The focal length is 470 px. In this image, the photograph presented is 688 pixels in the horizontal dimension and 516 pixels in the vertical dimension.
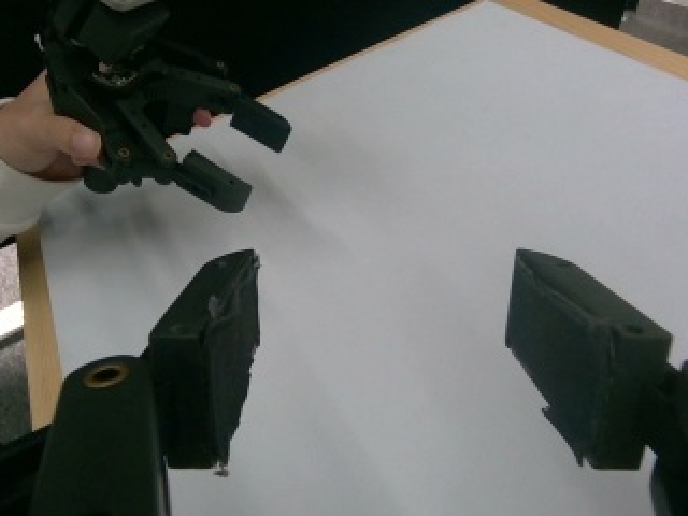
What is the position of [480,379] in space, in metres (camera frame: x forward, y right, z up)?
(0.246, 0.072, -0.064)

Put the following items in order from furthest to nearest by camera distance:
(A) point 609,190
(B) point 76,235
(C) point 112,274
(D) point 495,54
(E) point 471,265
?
(D) point 495,54 → (B) point 76,235 → (C) point 112,274 → (A) point 609,190 → (E) point 471,265

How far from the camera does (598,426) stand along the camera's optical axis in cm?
7.3

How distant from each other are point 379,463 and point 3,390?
1.19m

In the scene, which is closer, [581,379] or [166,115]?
[581,379]

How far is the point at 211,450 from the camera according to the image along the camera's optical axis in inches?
2.89

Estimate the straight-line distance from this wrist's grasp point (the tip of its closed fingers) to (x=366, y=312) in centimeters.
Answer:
17.2

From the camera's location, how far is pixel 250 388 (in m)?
0.26

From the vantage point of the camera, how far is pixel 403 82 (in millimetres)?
425

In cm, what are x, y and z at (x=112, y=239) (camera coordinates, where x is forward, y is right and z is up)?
(35.7, -17.7, 1.4)

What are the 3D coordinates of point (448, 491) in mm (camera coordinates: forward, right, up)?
(216, 48, -108)

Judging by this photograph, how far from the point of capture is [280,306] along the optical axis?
0.29m

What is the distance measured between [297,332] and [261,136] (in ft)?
0.44

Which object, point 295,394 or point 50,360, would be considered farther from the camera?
point 50,360

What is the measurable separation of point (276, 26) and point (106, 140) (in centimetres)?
47.8

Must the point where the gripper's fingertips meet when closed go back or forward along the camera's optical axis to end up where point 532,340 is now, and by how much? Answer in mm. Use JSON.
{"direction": "back", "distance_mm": 23}

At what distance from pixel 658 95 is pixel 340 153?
0.25m

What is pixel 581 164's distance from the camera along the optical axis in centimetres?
32.9

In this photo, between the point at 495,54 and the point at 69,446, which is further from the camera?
the point at 495,54

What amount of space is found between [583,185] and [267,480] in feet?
0.89

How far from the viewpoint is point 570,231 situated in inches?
11.63

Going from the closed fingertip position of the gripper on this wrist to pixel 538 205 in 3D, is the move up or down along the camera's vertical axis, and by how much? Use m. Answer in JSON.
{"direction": "up", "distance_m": 0.042}

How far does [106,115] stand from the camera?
25.4 centimetres

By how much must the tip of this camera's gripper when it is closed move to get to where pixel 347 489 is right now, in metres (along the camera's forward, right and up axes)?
(0.111, -0.008, -0.104)

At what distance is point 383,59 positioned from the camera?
1.497ft

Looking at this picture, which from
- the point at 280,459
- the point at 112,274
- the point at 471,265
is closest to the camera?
the point at 280,459

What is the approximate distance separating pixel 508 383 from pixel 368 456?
0.08 metres
